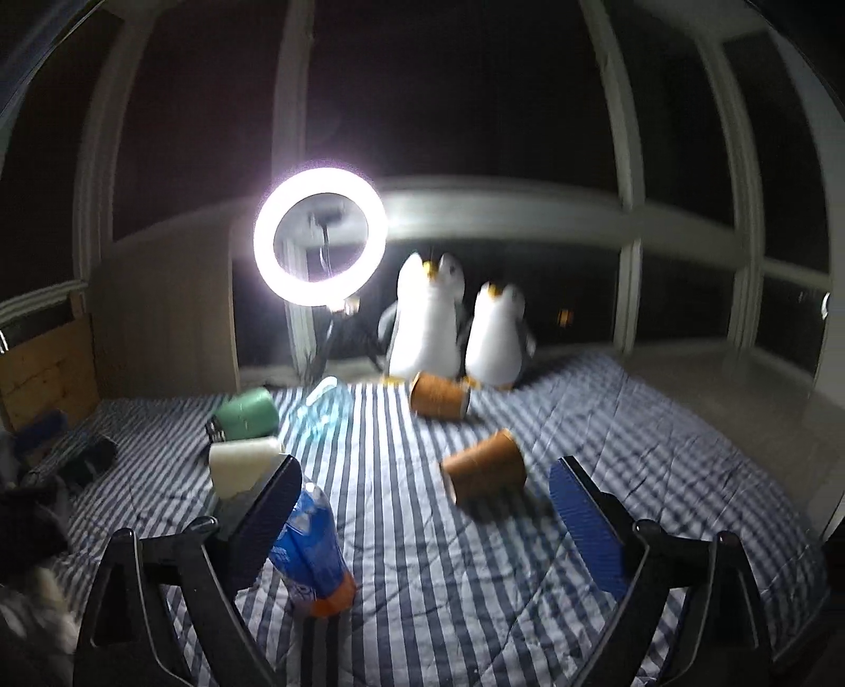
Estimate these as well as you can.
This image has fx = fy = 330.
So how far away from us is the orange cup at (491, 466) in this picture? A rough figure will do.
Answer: approx. 35 cm
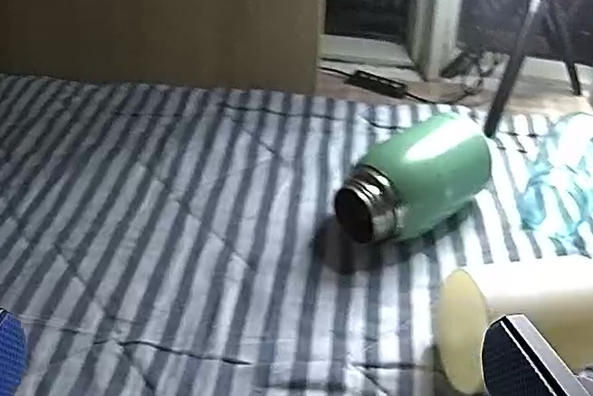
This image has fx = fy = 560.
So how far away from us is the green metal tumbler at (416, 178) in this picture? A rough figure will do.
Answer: approx. 38 cm
